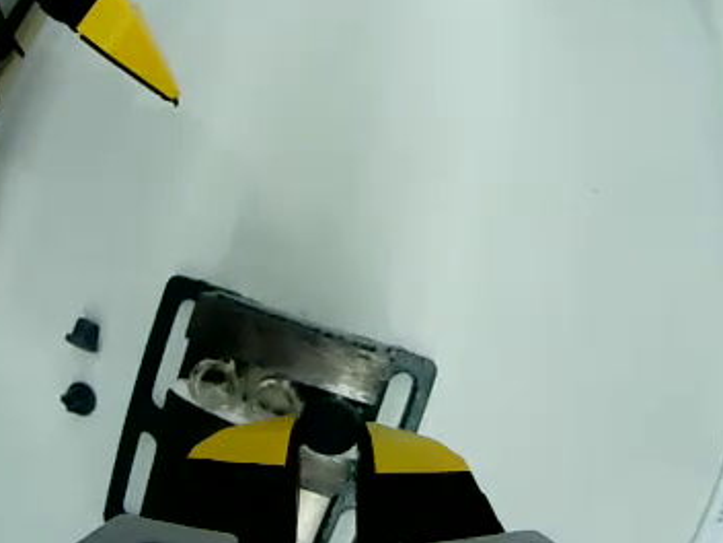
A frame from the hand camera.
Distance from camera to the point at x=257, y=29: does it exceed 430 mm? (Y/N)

N

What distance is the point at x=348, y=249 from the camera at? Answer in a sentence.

The z-distance from the camera to the point at x=348, y=249 is 211 mm.

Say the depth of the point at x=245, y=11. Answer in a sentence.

The depth at the point at x=245, y=11 is 221 mm.

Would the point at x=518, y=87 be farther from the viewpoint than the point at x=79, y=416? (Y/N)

Y

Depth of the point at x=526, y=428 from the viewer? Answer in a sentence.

From where the picture was taken, the point at x=526, y=428 is about 208 mm away.

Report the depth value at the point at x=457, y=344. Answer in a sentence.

From the look of it, the point at x=457, y=344 is 210 mm from the camera.

